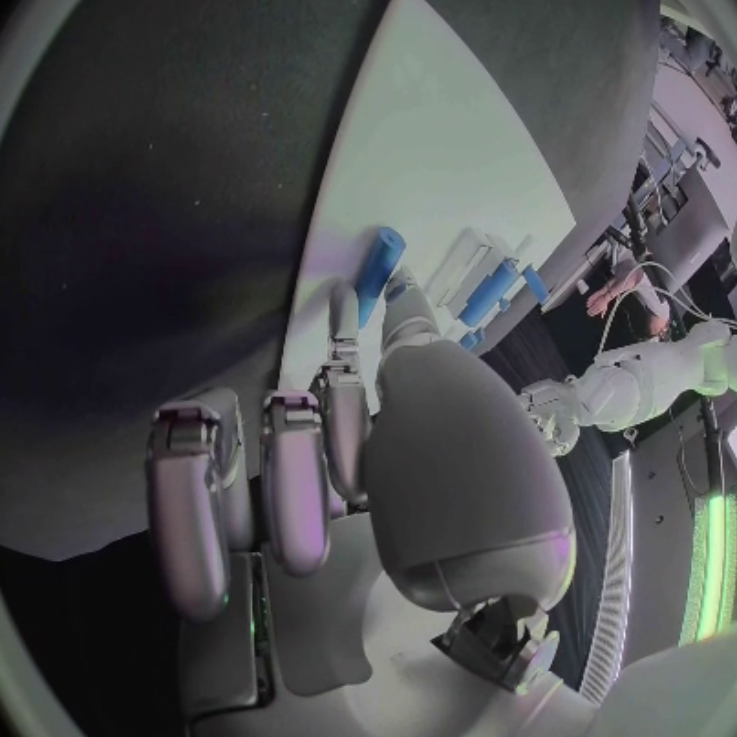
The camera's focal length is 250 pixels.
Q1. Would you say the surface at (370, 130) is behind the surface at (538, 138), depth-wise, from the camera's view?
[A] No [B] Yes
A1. A

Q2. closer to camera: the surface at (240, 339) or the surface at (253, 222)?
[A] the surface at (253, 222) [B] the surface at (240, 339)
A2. A

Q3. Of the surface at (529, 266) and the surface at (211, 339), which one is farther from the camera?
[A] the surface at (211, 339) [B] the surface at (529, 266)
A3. B

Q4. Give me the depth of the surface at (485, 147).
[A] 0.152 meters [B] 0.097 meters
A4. B

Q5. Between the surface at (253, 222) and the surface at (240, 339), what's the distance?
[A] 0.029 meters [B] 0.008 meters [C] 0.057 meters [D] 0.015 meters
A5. C

